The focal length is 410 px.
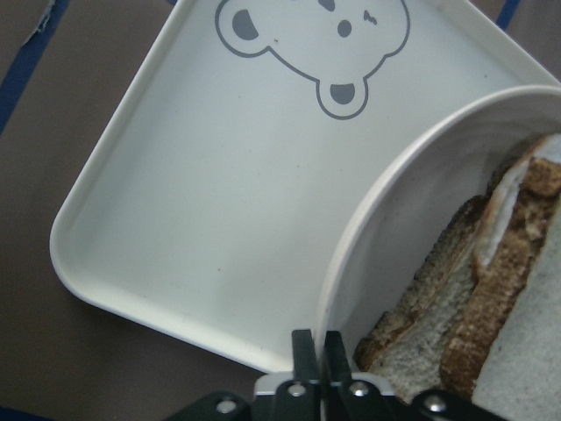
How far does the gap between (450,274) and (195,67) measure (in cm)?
15.9

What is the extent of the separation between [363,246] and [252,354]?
11.0 cm

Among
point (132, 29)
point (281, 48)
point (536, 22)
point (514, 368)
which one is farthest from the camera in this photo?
point (536, 22)

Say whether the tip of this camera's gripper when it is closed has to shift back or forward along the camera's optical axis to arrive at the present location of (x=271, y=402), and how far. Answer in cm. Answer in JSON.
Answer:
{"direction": "back", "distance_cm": 4.9}

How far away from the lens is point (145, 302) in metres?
0.211

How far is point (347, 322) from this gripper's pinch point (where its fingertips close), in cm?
2.2

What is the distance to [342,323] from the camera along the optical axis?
168mm

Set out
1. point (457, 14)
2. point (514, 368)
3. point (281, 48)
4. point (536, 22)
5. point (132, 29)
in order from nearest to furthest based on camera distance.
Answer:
1. point (514, 368)
2. point (132, 29)
3. point (281, 48)
4. point (457, 14)
5. point (536, 22)

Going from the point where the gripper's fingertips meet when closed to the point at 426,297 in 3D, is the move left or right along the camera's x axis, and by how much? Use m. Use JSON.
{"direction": "right", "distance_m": 0.050}

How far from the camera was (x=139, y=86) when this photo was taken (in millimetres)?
200

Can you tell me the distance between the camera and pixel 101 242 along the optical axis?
0.203 metres

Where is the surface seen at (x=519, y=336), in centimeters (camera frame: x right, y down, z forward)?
(8.8, 4.8, 15.2)

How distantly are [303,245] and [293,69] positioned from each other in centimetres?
9.9

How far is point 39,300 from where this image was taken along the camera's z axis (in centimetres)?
20.0

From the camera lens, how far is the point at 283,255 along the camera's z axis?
0.232 meters

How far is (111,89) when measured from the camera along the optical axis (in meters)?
0.202

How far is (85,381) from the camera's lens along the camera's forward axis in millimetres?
211

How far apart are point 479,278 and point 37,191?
0.202 meters

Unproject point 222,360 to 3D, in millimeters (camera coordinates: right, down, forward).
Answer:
(-35, 85, 229)

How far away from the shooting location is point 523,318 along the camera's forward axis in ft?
0.496

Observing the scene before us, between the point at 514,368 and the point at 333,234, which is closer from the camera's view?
the point at 514,368

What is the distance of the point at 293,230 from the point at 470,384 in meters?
0.116

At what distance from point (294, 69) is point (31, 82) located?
13.2 centimetres

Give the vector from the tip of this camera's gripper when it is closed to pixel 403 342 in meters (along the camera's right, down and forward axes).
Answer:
(0.038, -0.003, 0.008)

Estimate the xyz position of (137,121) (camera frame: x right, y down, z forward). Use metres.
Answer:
(-0.074, -0.045, 0.204)

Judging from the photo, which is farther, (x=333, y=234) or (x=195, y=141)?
(x=333, y=234)

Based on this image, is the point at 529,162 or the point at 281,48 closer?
the point at 529,162
